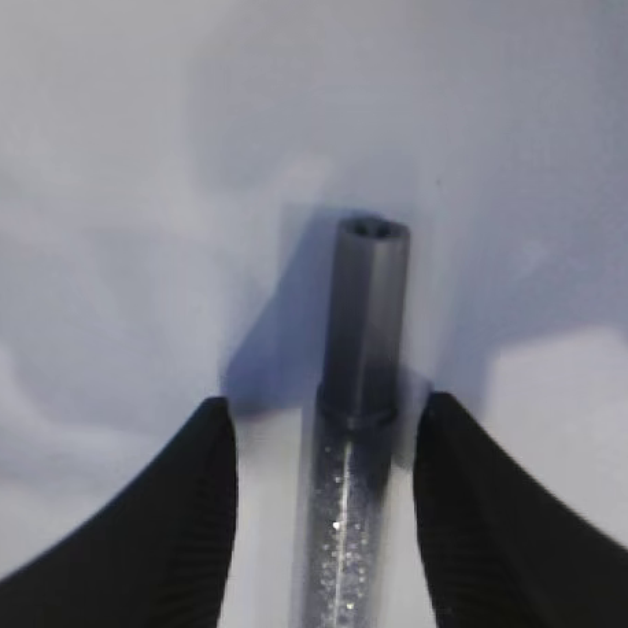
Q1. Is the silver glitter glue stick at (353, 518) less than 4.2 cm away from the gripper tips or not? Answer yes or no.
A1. yes

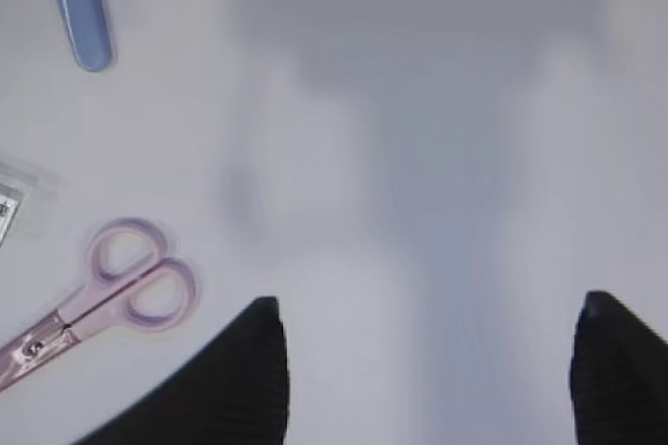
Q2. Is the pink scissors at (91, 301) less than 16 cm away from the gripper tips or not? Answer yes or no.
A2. no

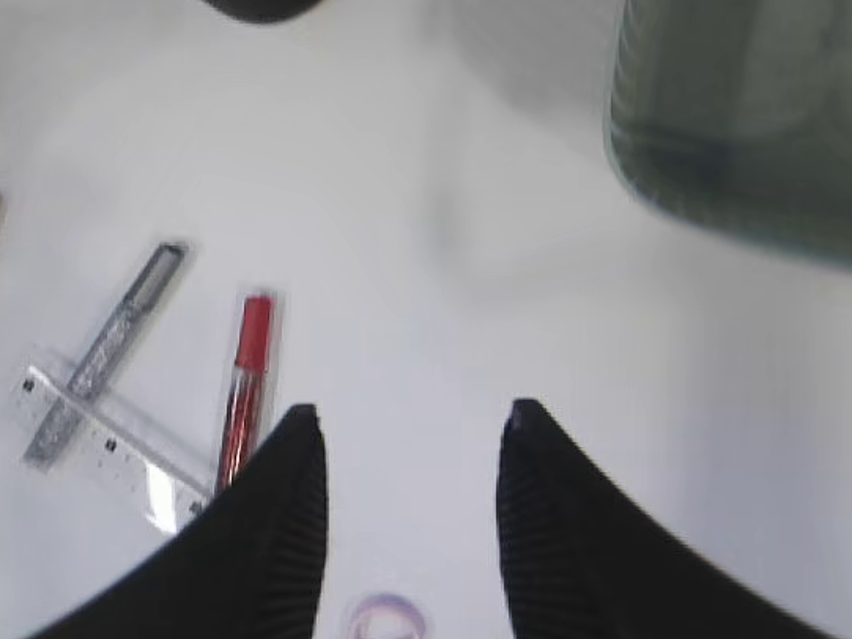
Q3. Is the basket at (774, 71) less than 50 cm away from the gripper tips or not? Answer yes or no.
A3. yes

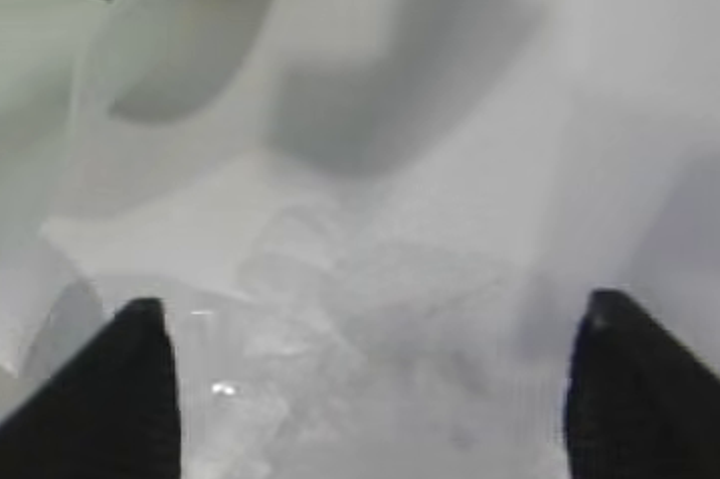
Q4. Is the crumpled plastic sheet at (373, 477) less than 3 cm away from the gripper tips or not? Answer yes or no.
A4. no

